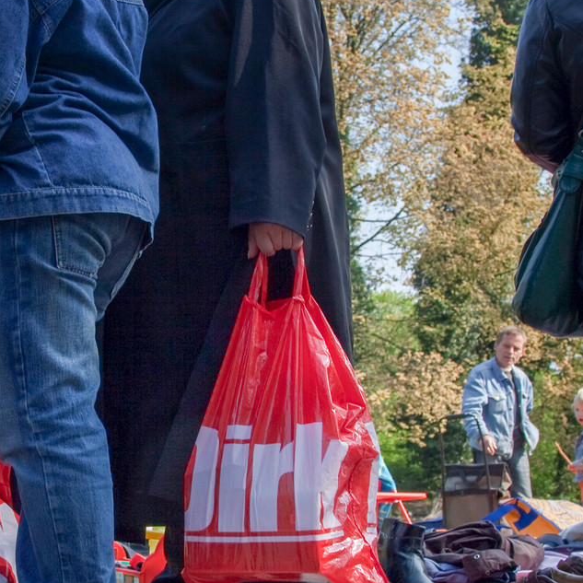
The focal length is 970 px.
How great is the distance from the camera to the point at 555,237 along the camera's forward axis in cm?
222

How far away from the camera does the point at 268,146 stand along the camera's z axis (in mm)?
2524

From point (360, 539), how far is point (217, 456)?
386mm

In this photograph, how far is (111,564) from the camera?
2.10 metres

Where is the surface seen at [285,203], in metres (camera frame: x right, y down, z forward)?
(-0.01, -0.23, 2.52)

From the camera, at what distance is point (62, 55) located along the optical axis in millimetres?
2155

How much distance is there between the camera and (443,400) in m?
19.2

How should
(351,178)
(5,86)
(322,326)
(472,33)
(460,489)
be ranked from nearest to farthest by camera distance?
(5,86) → (322,326) → (460,489) → (351,178) → (472,33)

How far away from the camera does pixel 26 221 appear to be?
2.03 meters

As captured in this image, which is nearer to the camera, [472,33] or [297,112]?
[297,112]

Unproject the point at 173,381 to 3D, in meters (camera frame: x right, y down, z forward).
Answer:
(-0.33, 0.25, 2.68)

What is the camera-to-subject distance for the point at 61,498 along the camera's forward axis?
6.57 ft

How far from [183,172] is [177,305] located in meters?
0.38

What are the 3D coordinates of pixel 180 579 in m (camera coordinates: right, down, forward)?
(-0.32, 0.83, 2.76)

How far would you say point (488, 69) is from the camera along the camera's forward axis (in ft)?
73.5

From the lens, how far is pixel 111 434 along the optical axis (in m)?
2.74

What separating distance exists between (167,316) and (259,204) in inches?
17.9

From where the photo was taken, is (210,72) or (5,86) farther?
(210,72)

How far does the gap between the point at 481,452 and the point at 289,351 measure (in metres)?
7.54

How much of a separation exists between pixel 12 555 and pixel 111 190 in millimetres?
946

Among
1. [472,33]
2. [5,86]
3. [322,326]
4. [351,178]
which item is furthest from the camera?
[472,33]

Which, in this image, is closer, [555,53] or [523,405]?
[555,53]

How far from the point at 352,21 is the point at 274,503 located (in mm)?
18161
